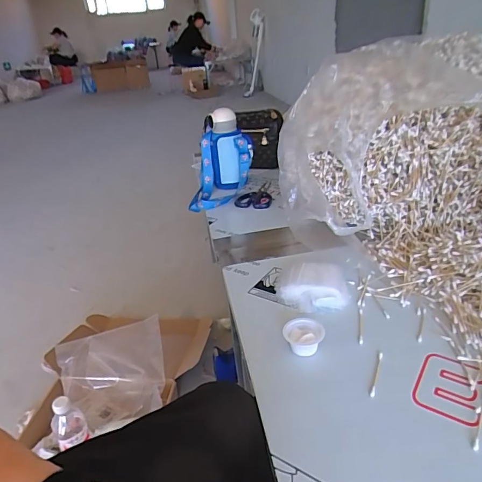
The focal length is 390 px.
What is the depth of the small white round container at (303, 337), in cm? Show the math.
Edges: (282, 332), (325, 332)
True size parallel to the image plane ≈ 5.9 cm
Apparent size = 325 - 282 = 43 px
Depth = focal length × true size / apparent size = 390 × 5.9 / 43 = 53.5 cm
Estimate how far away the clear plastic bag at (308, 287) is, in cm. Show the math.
Edges: (276, 290), (348, 290)
True size parallel to the image plane ≈ 11.6 cm
Apparent size = 348 - 276 = 72 px
Depth = focal length × true size / apparent size = 390 × 11.6 / 72 = 62.8 cm
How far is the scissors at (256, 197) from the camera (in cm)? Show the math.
Edges: (234, 203), (271, 183)
True size parallel to the image plane ≈ 10.9 cm
Apparent size = √((271 - 234)² + (203 - 183)²) = 42 px
Depth = focal length × true size / apparent size = 390 × 10.9 / 42 = 101.2 cm
